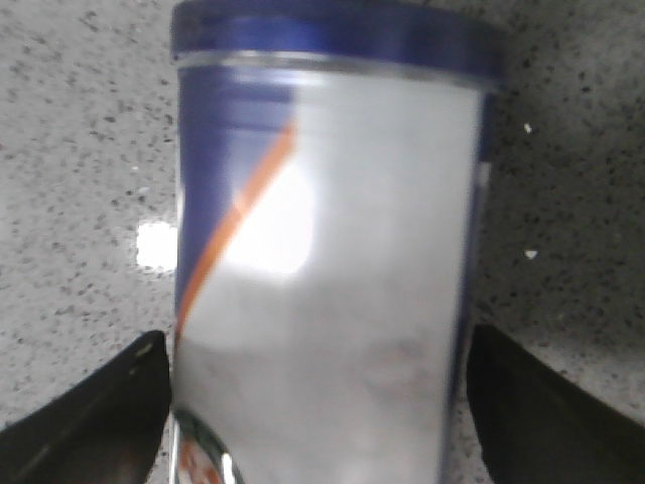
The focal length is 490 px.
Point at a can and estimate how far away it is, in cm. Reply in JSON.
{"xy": [333, 123], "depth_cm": 8.8}
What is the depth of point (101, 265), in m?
0.183
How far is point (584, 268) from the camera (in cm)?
15.6
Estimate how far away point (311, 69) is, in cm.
8.6
